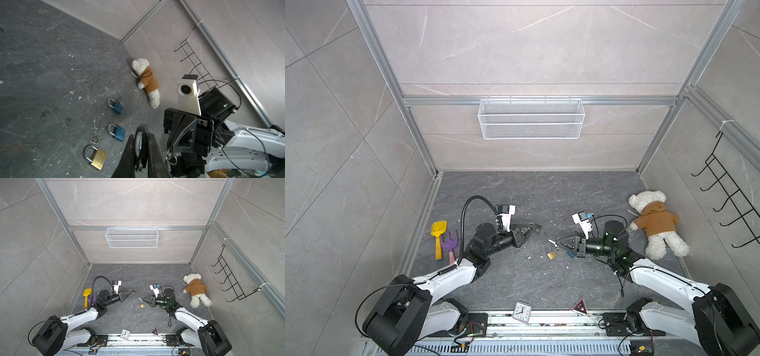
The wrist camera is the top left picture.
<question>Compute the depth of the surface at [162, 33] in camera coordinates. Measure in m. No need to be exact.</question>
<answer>roughly 0.71 metres</answer>
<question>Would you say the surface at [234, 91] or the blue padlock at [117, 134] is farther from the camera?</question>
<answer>the surface at [234, 91]</answer>
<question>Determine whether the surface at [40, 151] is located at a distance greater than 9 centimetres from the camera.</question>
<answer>yes</answer>
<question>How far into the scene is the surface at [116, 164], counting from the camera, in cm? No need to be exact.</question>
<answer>roughly 27 centimetres</answer>
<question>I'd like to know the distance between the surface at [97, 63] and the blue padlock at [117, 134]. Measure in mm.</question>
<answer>roughly 266 millimetres</answer>
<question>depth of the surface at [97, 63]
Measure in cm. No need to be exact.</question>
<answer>roughly 41 centimetres</answer>
